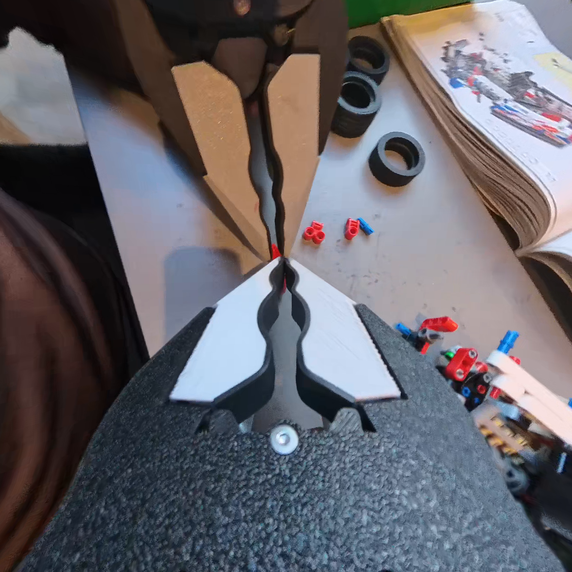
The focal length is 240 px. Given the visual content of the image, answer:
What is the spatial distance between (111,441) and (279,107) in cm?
13.7

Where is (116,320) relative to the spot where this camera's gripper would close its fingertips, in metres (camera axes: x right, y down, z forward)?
(-0.157, 0.046, 0.070)

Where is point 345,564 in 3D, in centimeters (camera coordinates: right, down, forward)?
(0.9, 4.3, 3.7)

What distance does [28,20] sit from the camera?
0.512ft

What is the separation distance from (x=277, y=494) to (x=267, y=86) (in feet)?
0.467

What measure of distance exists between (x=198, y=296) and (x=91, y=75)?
184mm

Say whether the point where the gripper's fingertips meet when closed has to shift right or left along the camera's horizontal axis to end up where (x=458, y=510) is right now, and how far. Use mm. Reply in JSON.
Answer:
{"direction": "right", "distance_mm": 31}

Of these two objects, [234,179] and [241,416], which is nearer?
[241,416]

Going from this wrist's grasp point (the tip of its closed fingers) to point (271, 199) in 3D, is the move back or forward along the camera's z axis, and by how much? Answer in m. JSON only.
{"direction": "forward", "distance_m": 0.028}

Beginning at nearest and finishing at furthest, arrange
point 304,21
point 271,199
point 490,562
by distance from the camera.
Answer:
point 490,562
point 304,21
point 271,199

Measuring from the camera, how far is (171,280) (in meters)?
0.156

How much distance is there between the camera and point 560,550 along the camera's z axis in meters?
0.101

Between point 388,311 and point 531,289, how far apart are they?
0.134 meters

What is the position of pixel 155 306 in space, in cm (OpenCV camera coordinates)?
(-8.2, 1.3, 15.0)

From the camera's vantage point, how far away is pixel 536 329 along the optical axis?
19.2 centimetres

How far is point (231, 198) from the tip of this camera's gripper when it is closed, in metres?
0.050

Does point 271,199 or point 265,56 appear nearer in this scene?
point 265,56

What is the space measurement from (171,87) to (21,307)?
0.495 feet

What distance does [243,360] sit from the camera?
74mm

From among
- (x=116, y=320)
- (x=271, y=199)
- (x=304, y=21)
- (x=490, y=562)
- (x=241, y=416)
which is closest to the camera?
(x=490, y=562)

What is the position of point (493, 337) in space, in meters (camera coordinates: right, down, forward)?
(0.159, 0.039, 0.185)

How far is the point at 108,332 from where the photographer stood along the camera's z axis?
20.9cm

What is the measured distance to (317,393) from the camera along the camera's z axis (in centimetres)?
7.0

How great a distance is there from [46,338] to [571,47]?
1.973 feet

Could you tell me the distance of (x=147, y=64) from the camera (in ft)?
0.310

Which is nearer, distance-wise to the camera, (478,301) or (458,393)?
(458,393)

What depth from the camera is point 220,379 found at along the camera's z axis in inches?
2.69
